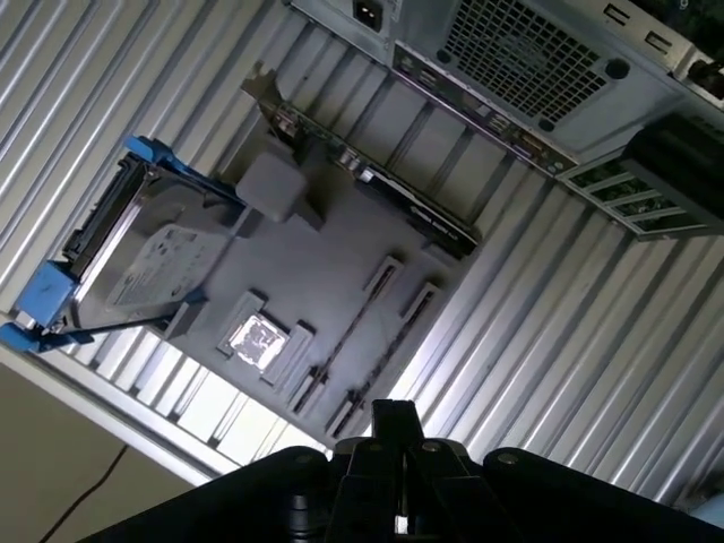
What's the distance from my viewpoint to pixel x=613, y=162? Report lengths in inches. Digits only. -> 11.1
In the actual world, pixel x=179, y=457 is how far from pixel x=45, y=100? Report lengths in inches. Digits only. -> 12.5
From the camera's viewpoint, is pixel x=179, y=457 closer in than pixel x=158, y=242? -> no
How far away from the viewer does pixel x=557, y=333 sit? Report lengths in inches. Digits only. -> 14.5
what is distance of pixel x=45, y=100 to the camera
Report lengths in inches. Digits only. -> 14.4
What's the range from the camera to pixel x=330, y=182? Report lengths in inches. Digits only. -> 14.1
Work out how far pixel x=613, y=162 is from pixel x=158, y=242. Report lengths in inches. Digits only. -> 11.2
